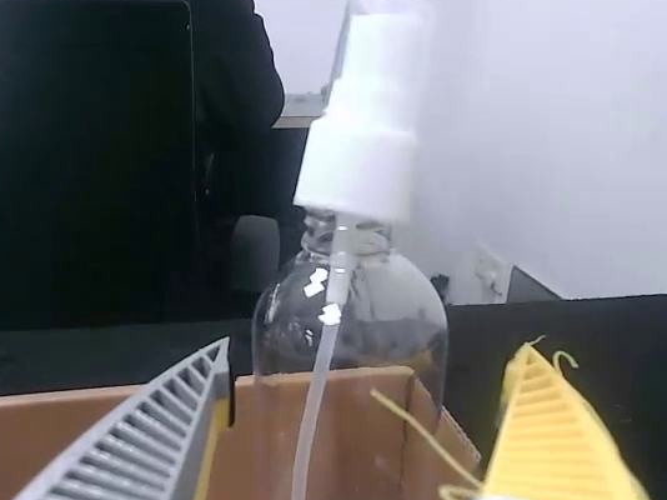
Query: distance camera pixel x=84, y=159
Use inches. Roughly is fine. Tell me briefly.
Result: Pixel x=84, y=159 sits 17 in from the camera.
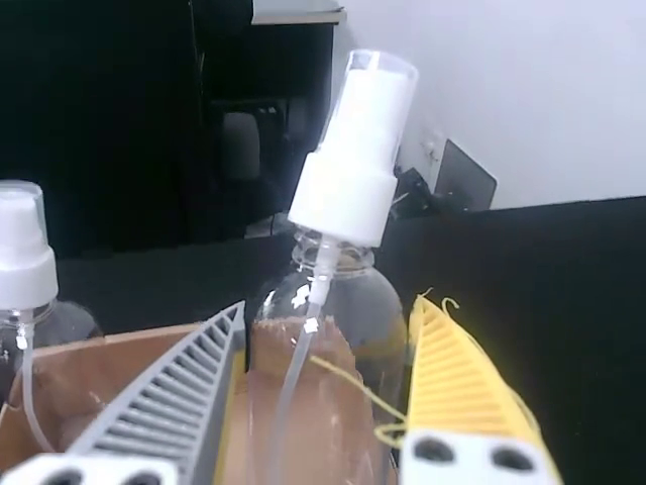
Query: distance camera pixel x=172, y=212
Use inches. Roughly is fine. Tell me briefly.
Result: Pixel x=172, y=212 sits 24 in from the camera.
